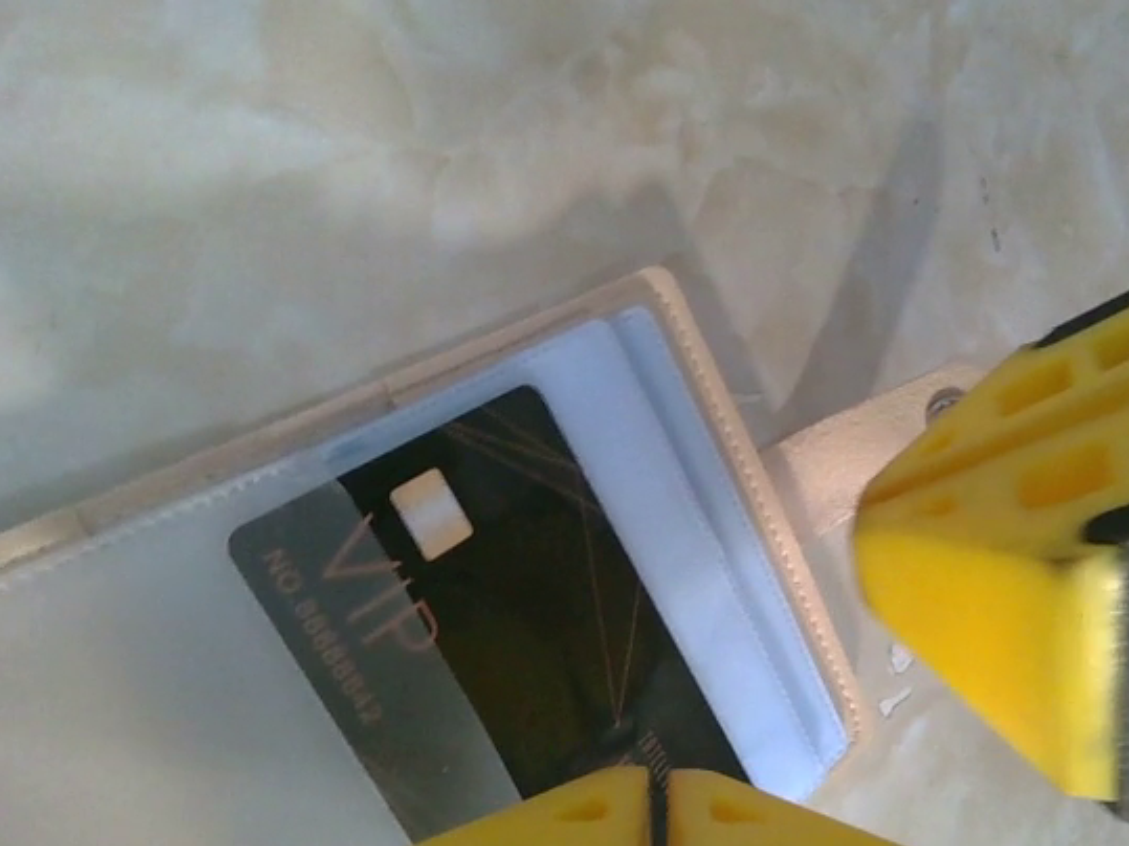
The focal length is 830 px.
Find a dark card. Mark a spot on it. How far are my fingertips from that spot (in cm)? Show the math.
Where the fingertips would meet: at (659, 810), depth ≈ 9.4 cm
Dark card: at (491, 648), depth ≈ 11.8 cm
Forward = object depth - fingertip depth = 11.8 - 9.4 = 2.4 cm
Right of the fingertips ≈ -2.4 cm
Down from the fingertips ≈ -1.4 cm
Total distance = √(forward² + right² + down²) = √(2.4² + (-2.4)² + (-1.4)²) = 3.7 cm
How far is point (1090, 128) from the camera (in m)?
0.264
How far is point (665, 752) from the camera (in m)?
0.134
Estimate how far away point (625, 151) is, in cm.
15.8
